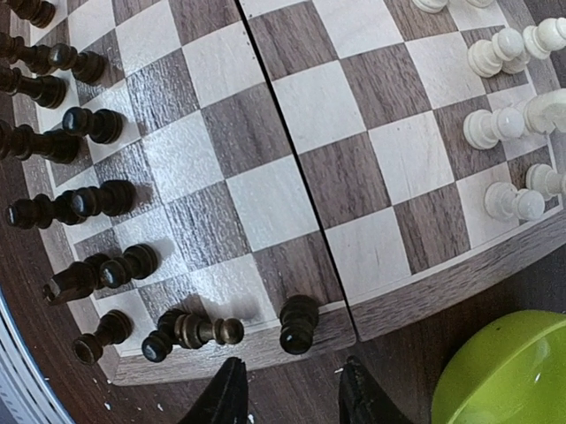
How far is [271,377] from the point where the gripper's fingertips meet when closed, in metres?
0.074

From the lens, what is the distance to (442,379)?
0.411 ft

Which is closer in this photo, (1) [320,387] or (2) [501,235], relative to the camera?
(2) [501,235]

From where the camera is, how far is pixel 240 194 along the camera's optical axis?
115 mm

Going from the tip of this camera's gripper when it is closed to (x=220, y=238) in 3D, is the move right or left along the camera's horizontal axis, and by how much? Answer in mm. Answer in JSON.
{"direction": "left", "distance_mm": 28}

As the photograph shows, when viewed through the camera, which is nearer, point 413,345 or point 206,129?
point 206,129

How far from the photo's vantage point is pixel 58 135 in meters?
0.107

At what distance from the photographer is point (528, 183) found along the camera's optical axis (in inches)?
4.12

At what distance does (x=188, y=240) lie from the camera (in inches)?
4.70

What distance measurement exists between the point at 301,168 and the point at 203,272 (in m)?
0.058

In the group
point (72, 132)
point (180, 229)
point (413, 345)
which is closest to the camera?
point (72, 132)

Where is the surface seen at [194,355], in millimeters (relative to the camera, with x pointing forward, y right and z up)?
(126, -44, -69)

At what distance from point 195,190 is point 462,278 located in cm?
12.0

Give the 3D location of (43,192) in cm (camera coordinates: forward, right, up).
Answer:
(12.3, -12.9, 0.9)

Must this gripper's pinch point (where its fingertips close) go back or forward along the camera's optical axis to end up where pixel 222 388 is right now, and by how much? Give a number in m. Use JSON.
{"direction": "back", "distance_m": 0.021}

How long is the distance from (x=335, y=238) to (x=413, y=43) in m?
0.087

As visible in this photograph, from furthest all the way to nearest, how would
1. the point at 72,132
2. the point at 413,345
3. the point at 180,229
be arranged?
the point at 413,345, the point at 180,229, the point at 72,132

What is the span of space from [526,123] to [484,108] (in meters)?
0.020

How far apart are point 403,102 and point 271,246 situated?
3.05 inches

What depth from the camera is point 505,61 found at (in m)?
0.093

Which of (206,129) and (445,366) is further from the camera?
(445,366)

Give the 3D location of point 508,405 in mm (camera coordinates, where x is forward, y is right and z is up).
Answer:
(127, 142, -126)

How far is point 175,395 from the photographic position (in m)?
0.160

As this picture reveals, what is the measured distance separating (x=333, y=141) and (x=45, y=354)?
26.1 cm

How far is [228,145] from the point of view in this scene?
113mm

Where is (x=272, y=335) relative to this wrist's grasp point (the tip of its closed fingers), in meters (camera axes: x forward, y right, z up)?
(0.029, -0.008, 0.001)

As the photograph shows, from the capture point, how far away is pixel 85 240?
0.406 ft
